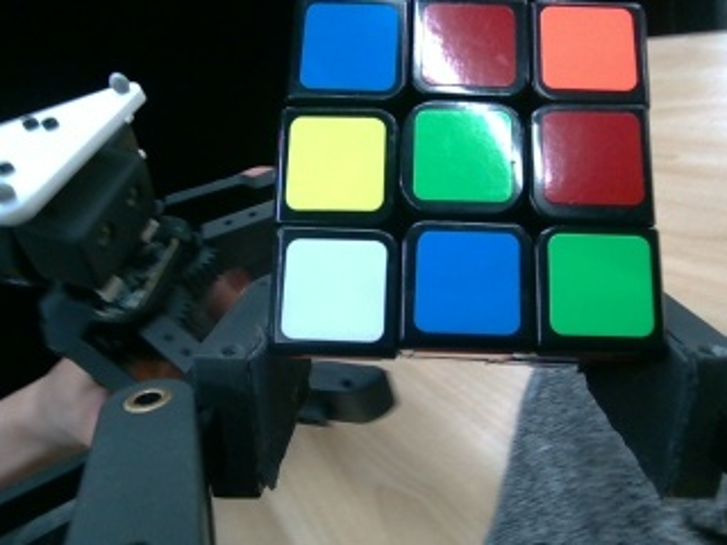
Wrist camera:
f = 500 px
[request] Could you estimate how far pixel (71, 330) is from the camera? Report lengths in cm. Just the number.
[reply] 18.2
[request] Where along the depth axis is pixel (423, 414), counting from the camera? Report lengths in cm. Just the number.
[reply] 25.7
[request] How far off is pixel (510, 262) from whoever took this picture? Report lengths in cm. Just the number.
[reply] 6.8
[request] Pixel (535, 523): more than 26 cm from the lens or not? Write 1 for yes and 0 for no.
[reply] 0
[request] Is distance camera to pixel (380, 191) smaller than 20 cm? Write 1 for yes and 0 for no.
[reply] 1
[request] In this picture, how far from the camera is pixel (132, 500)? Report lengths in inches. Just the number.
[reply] 2.0
